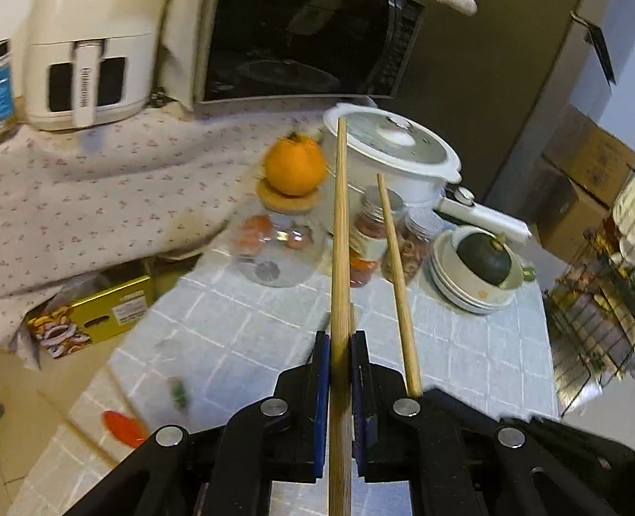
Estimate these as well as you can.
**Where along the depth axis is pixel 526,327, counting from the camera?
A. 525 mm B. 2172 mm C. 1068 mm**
A

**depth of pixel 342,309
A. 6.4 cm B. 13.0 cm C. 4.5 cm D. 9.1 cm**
B

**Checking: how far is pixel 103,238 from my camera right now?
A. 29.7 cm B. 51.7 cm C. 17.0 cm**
B

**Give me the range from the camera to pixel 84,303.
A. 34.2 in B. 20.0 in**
B

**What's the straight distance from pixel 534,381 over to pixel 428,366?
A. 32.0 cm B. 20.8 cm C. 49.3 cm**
B

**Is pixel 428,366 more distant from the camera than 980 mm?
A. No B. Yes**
A

